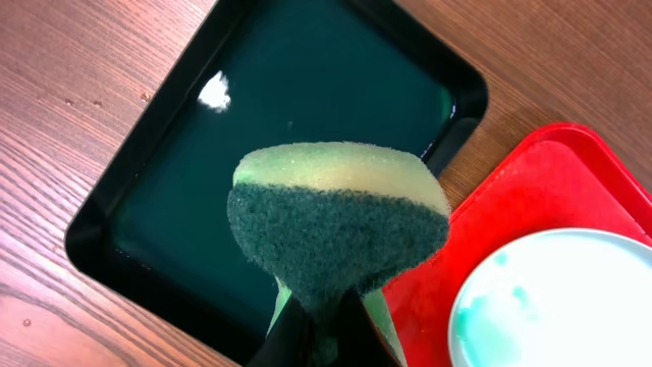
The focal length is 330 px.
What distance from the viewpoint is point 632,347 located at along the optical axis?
1.005ft

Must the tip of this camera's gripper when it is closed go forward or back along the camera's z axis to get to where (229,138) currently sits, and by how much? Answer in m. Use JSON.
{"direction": "forward", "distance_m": 0.159}

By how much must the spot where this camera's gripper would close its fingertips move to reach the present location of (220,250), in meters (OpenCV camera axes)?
(-0.084, 0.019, 0.169)

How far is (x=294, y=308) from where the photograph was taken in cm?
7.8

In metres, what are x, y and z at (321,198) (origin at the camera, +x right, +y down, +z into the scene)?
(-0.001, 0.003, 0.070)

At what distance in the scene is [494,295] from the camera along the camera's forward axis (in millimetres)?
290

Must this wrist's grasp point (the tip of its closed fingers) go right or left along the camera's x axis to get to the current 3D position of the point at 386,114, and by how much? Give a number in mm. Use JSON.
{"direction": "right", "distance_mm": 48}

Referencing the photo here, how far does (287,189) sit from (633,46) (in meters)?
0.35

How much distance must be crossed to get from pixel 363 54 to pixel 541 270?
241mm

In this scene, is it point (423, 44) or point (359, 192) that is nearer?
point (359, 192)

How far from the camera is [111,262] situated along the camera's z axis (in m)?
0.25

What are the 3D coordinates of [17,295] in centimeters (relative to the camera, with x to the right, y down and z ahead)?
(-24.3, 8.7, 25.8)

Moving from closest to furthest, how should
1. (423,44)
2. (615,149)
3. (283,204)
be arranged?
(283,204), (423,44), (615,149)

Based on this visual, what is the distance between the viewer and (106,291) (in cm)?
26.4

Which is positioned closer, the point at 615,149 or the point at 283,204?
the point at 283,204

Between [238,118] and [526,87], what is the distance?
0.772 feet

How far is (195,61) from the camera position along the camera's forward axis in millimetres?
226

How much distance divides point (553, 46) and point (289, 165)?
296 millimetres

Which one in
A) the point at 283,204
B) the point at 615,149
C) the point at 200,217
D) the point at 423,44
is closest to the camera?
the point at 283,204

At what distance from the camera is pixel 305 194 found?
0.07 meters

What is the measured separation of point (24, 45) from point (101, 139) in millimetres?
81

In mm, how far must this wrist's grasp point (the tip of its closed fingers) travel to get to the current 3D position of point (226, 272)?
194

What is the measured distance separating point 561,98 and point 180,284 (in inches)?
13.80

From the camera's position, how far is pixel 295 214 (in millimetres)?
71

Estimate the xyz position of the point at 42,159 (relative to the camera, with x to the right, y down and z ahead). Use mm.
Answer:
(-213, -19, 246)

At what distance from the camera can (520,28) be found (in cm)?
26.5

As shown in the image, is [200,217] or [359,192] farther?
[200,217]
